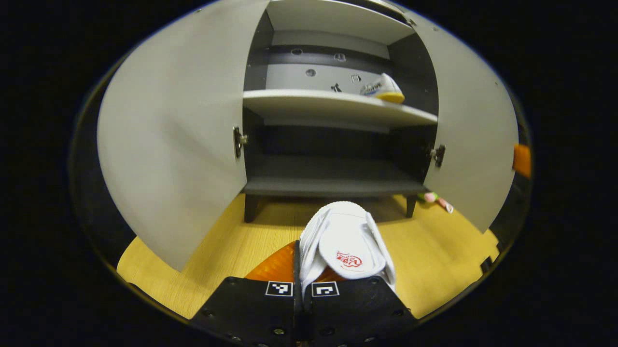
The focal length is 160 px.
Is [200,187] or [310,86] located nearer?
[200,187]

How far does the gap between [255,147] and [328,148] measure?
0.806 feet

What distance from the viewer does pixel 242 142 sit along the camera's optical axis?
0.247 m

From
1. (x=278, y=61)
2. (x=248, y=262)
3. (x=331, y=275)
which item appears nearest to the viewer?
(x=331, y=275)

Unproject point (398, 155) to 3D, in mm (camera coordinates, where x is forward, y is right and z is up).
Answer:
(453, 306, 79)

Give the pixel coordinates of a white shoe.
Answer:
(345, 246)

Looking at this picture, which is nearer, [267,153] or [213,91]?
[213,91]

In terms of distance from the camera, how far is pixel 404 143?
0.416 meters

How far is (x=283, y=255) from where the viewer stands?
10.9cm

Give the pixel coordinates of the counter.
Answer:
[434, 260]

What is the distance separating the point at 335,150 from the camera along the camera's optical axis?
521mm

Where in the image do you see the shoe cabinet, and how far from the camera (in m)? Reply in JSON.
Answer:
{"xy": [333, 178], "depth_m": 0.354}

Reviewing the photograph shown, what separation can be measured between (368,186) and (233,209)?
0.364 meters

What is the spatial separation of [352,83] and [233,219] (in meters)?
0.617

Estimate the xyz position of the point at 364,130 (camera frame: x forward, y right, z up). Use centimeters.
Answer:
(48.9, 19.5, 18.0)

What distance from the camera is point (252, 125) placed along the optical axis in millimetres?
341

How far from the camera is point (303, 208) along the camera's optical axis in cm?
42.8

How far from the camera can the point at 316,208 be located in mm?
426

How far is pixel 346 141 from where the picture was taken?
19.95 inches

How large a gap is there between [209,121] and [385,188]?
354mm
